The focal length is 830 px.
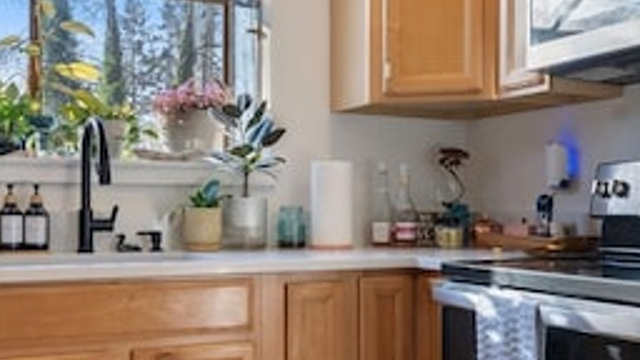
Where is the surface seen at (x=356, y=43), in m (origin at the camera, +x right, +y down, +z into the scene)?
(0.13, -0.47, 2.88)

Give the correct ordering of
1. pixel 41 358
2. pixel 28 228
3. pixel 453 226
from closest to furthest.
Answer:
pixel 41 358 < pixel 28 228 < pixel 453 226

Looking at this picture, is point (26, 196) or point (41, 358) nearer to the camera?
point (41, 358)

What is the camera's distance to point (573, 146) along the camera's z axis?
2.67m

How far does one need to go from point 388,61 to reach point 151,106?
0.86 meters

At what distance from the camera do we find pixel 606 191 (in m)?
2.38

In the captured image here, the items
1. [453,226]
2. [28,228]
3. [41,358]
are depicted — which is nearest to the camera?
[41,358]

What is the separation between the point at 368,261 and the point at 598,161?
822mm

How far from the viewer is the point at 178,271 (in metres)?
2.11

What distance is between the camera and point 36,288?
1.97 meters

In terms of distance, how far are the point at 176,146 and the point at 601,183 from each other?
4.59ft

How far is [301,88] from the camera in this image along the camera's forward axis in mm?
2993

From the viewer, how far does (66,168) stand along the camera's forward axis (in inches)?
103

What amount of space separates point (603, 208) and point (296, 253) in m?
0.92

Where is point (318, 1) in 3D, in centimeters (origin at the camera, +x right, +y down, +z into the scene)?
(0, -65, 304)

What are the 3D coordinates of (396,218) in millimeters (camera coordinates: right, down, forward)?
(286, 146, 3070)

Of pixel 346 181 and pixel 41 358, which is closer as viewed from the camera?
pixel 41 358

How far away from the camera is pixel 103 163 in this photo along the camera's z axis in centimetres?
249

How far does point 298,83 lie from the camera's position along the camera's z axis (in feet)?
9.81

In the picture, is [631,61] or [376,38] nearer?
[631,61]

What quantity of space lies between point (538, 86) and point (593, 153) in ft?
1.09

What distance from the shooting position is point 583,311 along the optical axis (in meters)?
1.69

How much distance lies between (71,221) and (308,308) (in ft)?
2.77
